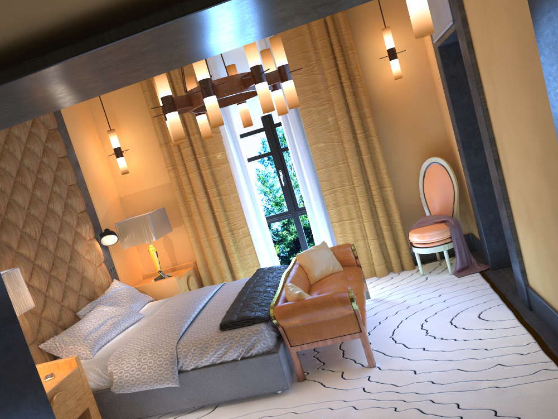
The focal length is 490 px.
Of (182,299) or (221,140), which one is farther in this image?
(221,140)

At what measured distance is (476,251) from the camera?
17.9ft

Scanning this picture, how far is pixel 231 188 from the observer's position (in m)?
5.70

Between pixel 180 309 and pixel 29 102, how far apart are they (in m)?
2.73

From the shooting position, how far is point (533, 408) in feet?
8.48

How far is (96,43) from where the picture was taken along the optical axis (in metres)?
1.45

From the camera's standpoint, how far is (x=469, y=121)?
15.0ft

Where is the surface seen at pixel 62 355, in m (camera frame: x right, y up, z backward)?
(-1.75, -1.18, -3.97)

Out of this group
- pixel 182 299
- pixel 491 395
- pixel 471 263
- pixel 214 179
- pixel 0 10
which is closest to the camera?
pixel 0 10

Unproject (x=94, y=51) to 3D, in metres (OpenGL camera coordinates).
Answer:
(-0.55, 0.47, -1.47)

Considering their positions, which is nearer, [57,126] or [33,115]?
[33,115]

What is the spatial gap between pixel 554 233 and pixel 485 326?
109 cm

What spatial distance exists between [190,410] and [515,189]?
2.83 metres

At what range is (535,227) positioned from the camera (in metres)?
3.15

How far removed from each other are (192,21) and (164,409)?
3.05 metres

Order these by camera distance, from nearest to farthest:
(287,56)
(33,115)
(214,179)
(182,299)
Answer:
(33,115)
(182,299)
(287,56)
(214,179)

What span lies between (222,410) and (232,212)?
2622mm

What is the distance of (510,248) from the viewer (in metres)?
3.77

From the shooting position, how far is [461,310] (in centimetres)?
404

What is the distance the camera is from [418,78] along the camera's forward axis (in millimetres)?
5342

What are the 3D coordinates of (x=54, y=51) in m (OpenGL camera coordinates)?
(-0.67, 0.47, -1.48)

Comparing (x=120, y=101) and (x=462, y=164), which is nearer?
(x=462, y=164)

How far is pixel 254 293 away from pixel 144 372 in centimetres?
106
